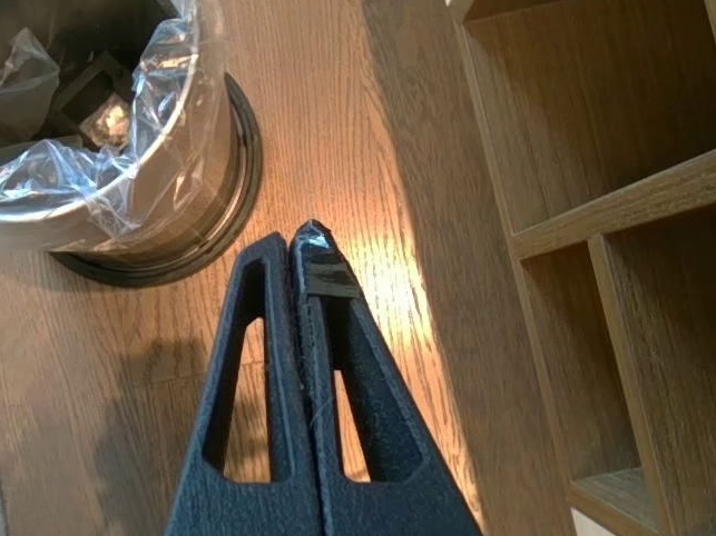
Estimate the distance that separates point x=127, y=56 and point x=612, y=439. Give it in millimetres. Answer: 474 mm
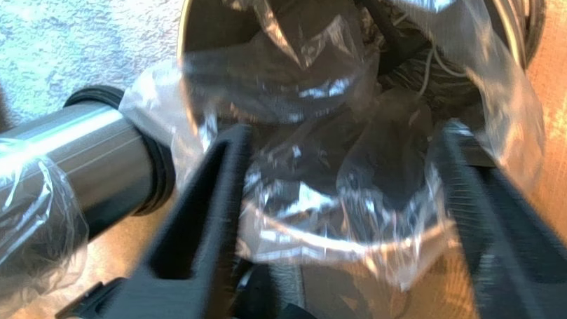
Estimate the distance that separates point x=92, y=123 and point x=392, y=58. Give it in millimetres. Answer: 437 mm
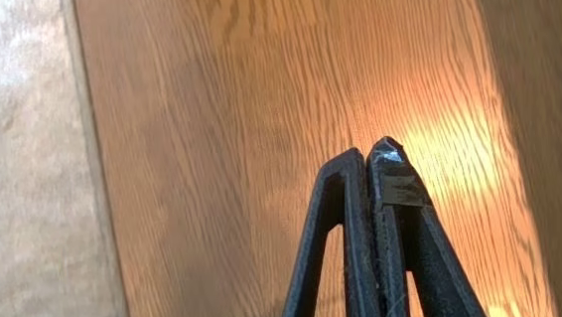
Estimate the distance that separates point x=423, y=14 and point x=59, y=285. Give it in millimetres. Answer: 469 mm
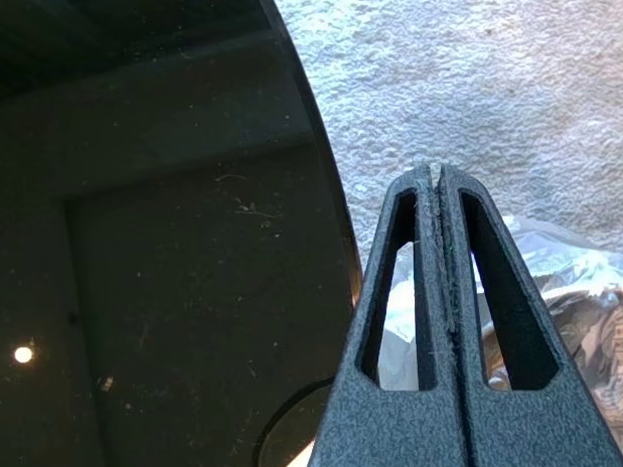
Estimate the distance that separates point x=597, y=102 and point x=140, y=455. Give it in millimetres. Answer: 564 mm
